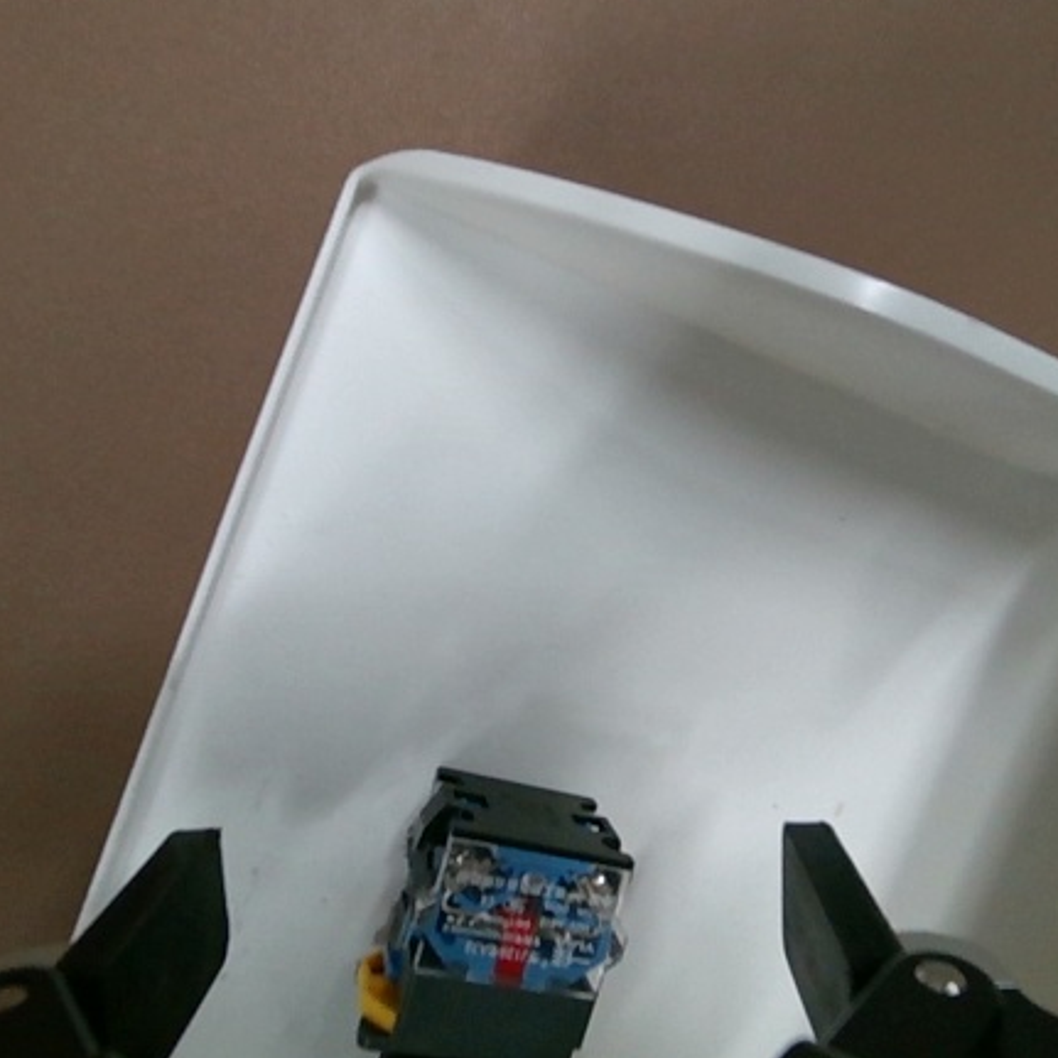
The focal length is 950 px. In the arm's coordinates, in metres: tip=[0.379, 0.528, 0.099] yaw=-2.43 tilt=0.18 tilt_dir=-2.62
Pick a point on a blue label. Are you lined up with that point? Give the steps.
Blue label: at (514, 921)
Going straight down, the gripper lands at: (502, 843)
Offset right in the image ~ -0.001 m
Offset up in the image ~ -0.002 m
Image right, in the arm's axes = (cos(yaw), sin(yaw)) = (cos(-2.43), sin(-2.43)) = (-0.757, -0.653)
Image up, in the arm's axes = (-sin(yaw), cos(yaw)) = (0.653, -0.757)
Move = offset right * image right + offset up * image up = -0.001 * (-0.757, -0.653) + (-0.002) * (0.653, -0.757) = (-0.001, 0.002) m
Goal = tip + move = (0.379, 0.528) + (-0.001, 0.002) = (0.378, 0.530) m
Length of the move = sqrt((-0.001)**2 + 0.002**2) = 0.002 m
Lined up (within 0.02 m)? 0.002 < 0.02, so yes
